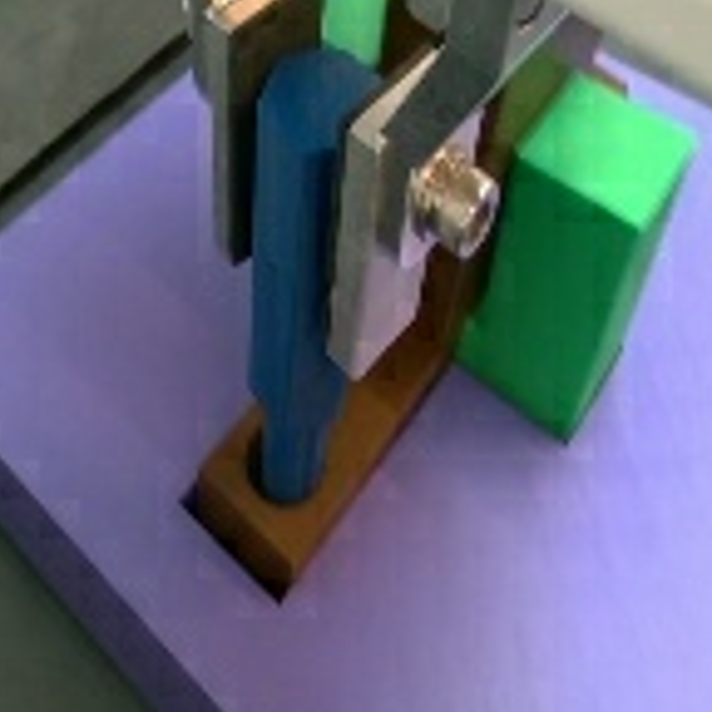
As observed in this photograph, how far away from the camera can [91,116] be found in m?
0.359

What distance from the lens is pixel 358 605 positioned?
0.181 m

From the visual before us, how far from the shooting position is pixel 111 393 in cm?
20.7

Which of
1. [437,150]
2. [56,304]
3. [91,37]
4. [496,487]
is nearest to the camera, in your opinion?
[437,150]

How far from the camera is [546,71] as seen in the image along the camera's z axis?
18.0 centimetres

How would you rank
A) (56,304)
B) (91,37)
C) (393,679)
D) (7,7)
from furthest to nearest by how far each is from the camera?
(91,37)
(7,7)
(56,304)
(393,679)

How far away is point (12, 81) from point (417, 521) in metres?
0.242

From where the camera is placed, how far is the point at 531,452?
0.679 ft

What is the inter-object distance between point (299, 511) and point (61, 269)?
0.102 metres

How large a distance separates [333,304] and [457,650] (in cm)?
7.5

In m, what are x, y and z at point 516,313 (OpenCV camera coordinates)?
(0.039, -0.008, 0.200)

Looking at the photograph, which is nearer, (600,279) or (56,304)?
(600,279)

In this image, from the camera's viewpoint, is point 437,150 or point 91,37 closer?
point 437,150

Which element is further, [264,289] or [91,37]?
[91,37]

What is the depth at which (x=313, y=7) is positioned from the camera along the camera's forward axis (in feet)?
0.463

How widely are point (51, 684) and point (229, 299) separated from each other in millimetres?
102

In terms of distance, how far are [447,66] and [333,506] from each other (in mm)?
97

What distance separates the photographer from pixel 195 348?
0.217 meters

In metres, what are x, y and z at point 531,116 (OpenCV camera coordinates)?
(0.039, -0.040, 0.183)

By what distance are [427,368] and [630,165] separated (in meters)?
0.059

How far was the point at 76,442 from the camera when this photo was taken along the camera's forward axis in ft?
0.650

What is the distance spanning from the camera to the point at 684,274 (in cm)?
24.5

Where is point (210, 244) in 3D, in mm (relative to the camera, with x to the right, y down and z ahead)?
(-46, -26, 240)
